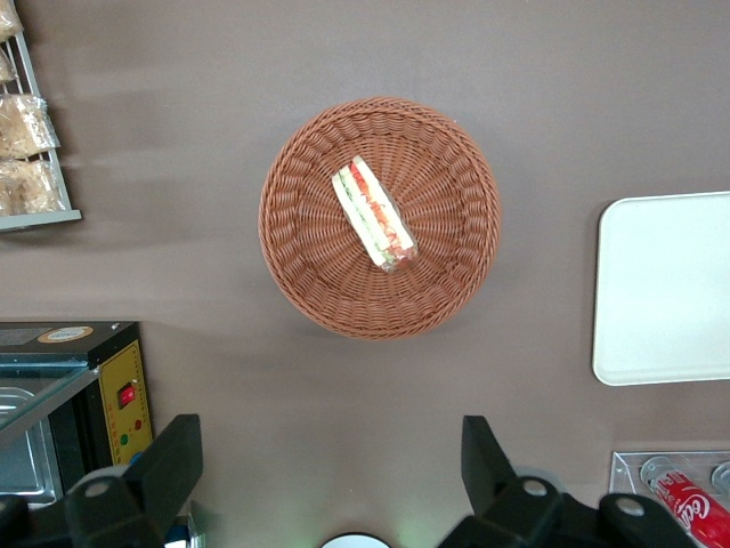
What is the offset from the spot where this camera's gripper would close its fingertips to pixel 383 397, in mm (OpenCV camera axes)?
(35, 121, 489)

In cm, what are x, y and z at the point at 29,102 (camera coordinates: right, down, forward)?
(-41.1, -21.6, 53.5)

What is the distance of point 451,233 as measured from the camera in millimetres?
579

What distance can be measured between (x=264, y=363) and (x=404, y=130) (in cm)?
37.6

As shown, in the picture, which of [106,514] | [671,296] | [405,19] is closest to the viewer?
[106,514]

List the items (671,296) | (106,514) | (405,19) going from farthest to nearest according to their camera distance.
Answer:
(671,296)
(405,19)
(106,514)

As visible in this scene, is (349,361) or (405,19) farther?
(349,361)

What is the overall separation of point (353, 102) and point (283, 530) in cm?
65.2

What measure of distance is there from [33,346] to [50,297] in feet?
0.363

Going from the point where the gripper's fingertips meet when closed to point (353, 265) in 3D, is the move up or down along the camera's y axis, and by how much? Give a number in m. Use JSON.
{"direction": "up", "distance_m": 0.072}

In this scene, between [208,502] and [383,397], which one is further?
[208,502]

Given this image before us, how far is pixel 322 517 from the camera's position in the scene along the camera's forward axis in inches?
27.67

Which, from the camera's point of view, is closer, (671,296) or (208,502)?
(671,296)

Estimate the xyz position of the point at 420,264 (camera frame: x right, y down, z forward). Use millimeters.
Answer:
(69, -21, 590)

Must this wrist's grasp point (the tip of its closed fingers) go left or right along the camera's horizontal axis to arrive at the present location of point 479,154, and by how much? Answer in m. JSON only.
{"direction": "right", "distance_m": 0.141}

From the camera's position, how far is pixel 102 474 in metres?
0.110

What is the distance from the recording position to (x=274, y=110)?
1.847 feet

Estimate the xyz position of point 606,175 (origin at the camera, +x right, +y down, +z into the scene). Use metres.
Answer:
(0.310, -0.136, 0.572)

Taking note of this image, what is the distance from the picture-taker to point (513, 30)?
535 millimetres

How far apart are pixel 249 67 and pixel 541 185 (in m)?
0.402

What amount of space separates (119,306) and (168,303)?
0.072m

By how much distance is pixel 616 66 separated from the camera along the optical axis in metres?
0.542

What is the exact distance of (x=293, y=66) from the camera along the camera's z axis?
550 mm

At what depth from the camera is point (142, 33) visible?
1.791ft

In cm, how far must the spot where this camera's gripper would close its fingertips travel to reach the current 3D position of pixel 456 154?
43.4

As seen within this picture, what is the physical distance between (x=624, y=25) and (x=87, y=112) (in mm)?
680

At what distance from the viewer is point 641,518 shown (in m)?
0.091
